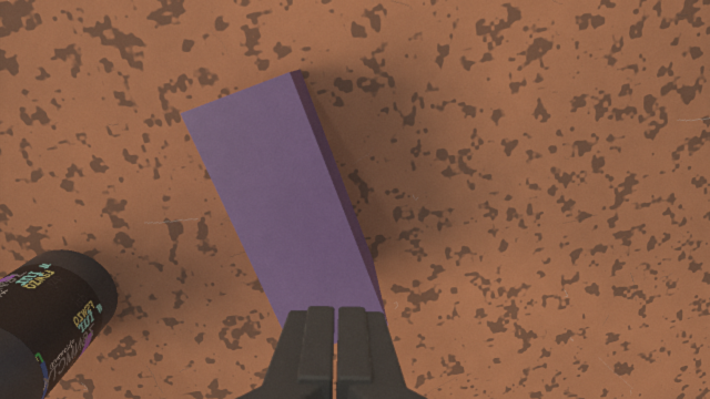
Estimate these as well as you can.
Query: Estimate the camera's range to the point at 330,75.
Result: 0.187m from the camera.
Query: ok so the point at 44,55 and the block at 286,197, which one is further away from the camera in this shot
Result: It's the point at 44,55.
Query: Which sits closer to the camera, the point at 19,391 or the point at 131,186, in this frame?
Result: Should be the point at 19,391.
Query: how far away is the point at 120,50 from the camera in this shot
Result: Around 0.180m.
Query: Camera distance of the point at 705,317?
Result: Roughly 0.231m.
